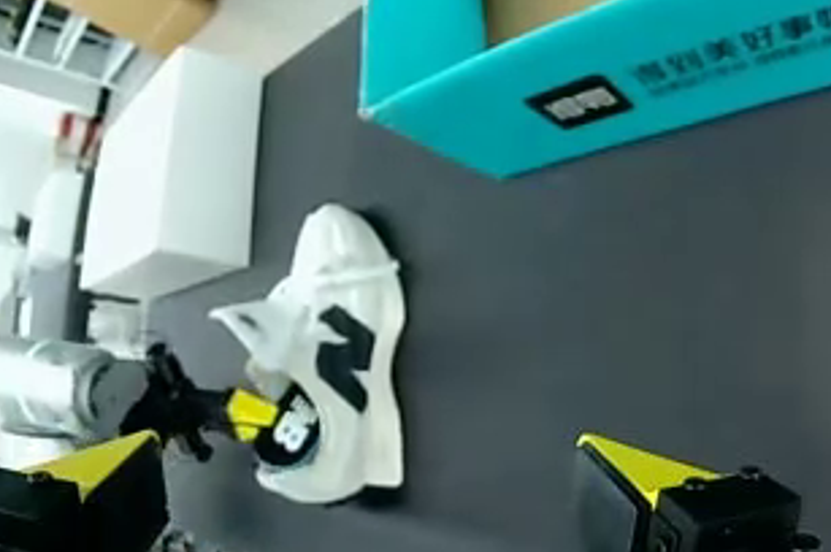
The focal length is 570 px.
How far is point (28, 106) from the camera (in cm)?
434.2
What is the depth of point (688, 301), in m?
0.338
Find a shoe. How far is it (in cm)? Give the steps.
Location: (323, 336)
Endpoints: (294, 254), (361, 488)
Apparent size = sqrt((361 - 294)^2 + (488 - 254)^2) = 243 px
Physical size: about 22.9 cm
Depth = focal length * physical size / apparent size = 570 * 22.9 / 243 = 53.7 cm
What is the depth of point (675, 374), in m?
0.334
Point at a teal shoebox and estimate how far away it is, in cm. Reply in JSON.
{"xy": [634, 58], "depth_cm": 28.6}
